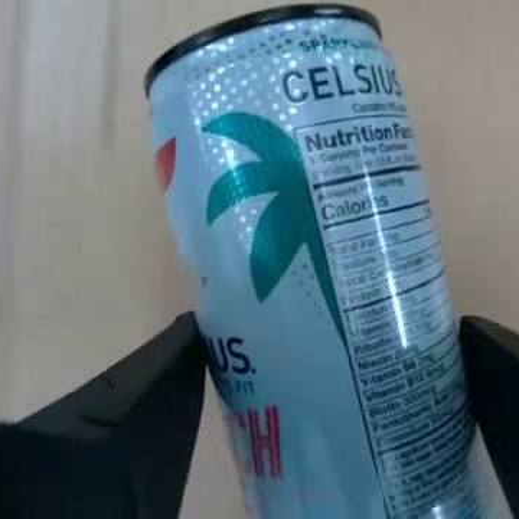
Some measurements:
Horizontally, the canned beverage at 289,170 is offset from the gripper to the left.
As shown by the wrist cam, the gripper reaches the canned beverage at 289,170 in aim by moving up.
